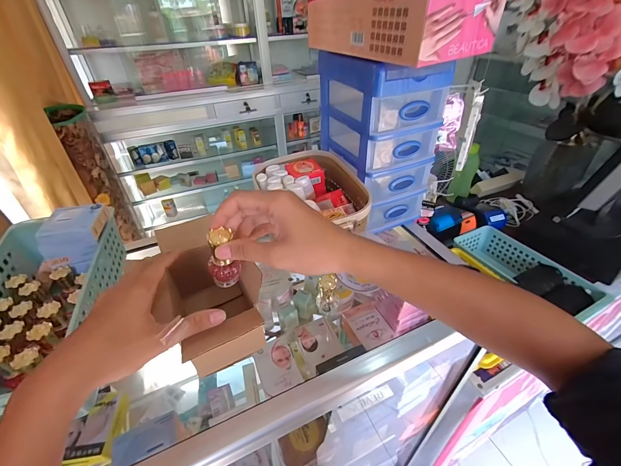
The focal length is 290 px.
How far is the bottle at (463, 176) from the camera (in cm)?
96.5
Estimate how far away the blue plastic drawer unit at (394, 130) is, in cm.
50.2
